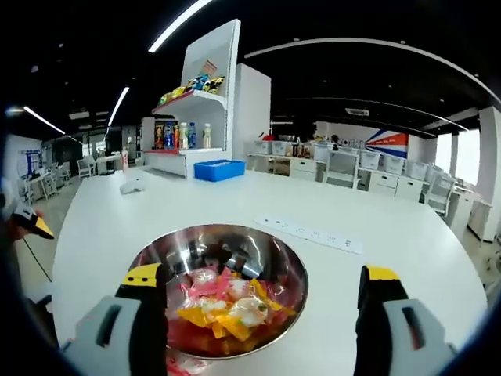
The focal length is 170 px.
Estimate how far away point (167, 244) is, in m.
0.20
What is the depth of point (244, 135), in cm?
286.7
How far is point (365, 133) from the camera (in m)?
6.12
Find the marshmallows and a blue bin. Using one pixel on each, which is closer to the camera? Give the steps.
Marshmallows: pixel (227, 301), depth ≈ 15.3 cm
Blue bin: pixel (219, 168), depth ≈ 86.4 cm
Compare the depths: 15.3 < 86.4
Closer to the camera: marshmallows
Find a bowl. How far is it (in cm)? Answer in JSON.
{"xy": [156, 251], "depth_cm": 17.9}
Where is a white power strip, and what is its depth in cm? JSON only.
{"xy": [313, 233], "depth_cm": 38.9}
